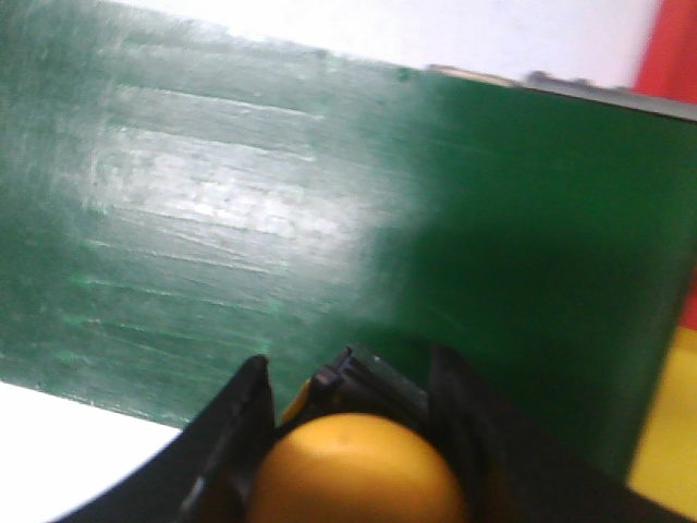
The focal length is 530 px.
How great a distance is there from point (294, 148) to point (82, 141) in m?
0.080

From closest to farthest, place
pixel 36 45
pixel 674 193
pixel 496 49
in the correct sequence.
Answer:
pixel 674 193 → pixel 36 45 → pixel 496 49

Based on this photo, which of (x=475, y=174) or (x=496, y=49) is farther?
(x=496, y=49)

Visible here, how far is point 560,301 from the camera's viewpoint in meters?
0.185

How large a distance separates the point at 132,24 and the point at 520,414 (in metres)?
0.185

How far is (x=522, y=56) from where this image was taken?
0.807ft

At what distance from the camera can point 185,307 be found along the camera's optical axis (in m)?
0.199

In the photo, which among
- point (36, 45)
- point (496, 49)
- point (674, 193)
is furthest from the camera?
point (496, 49)

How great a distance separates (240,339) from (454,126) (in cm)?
10.8

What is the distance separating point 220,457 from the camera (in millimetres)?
76

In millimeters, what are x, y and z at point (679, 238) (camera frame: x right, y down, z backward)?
(111, -4, -180)

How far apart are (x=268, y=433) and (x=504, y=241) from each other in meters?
0.115

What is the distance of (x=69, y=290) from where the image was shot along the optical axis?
0.204m

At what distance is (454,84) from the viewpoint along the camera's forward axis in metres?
0.184

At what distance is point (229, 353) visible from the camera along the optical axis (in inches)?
7.81

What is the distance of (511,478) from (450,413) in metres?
0.027

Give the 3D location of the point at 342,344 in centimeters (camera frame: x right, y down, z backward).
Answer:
(-0.1, 3.5, -19.4)

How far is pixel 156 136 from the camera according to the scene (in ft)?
0.647

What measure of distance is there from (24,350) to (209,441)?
0.535 ft

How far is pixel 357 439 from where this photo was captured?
0.295 ft

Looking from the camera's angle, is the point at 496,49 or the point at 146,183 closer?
the point at 146,183

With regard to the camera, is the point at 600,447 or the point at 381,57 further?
the point at 381,57

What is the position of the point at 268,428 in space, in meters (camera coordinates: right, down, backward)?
(-0.014, 0.034, -0.102)
